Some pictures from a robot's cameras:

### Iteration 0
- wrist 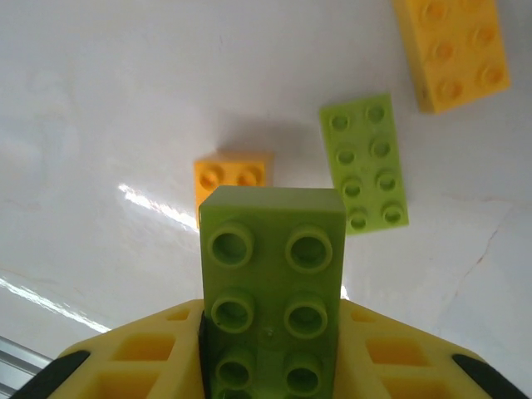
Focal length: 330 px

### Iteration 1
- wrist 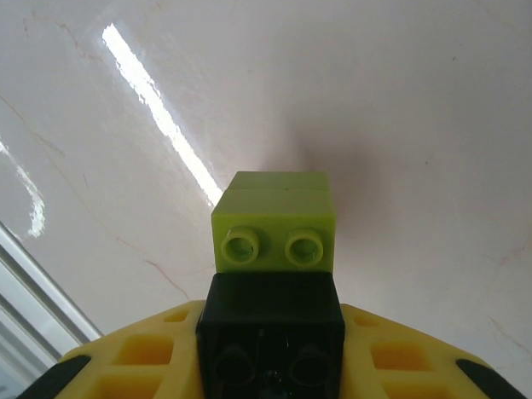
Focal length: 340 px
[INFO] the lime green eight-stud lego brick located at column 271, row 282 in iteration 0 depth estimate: 0.075 meters
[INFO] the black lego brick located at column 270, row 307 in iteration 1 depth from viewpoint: 0.075 meters
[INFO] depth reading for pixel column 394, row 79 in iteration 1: 0.138 meters
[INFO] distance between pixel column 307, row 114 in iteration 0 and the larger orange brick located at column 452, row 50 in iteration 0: 0.068 meters
